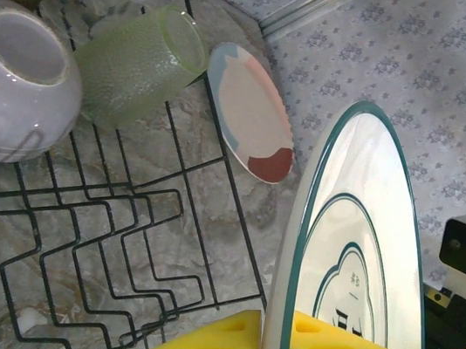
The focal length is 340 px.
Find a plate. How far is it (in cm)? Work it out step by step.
Position in the image: (254, 122)
Opposite edges: (230, 43), (272, 183)
Size in pixels = √((272 - 230)² + (183 - 43)²) = 146 px
Real size ≈ 25.7 cm
Distance = focal length · real size / size in pixels = 340 · 25.7 / 146 = 59.8 cm
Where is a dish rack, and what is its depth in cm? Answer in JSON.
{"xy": [35, 205], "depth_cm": 28.6}
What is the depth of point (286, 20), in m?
0.790
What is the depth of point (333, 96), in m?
0.784
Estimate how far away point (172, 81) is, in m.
0.289
